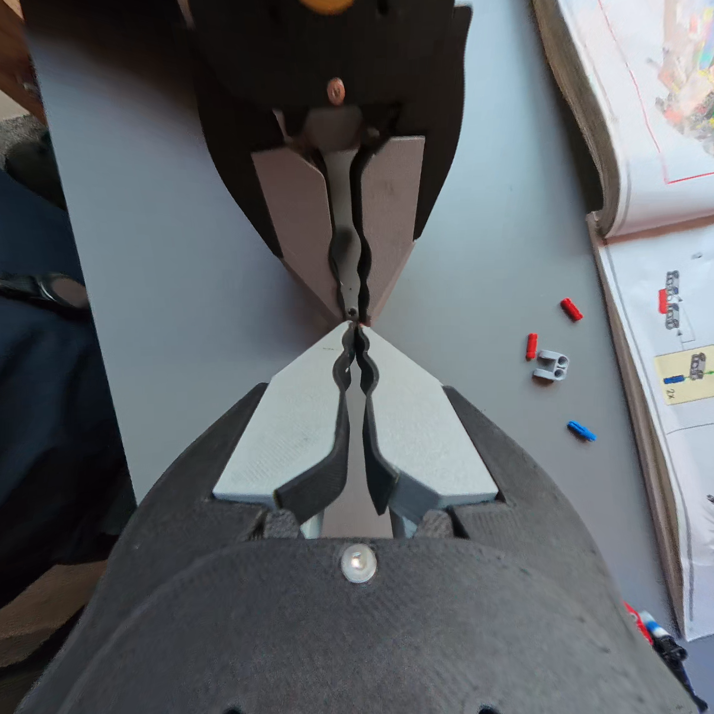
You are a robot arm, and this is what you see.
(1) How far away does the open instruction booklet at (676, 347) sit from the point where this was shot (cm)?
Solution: Estimated at 17.9 centimeters.
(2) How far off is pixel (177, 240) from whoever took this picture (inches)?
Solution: 7.3 inches or so.
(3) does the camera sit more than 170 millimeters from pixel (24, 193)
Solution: Yes
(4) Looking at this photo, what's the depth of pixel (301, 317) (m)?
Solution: The depth is 0.186 meters.
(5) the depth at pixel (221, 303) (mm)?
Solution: Maybe 186 millimeters.
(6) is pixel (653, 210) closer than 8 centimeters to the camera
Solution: No
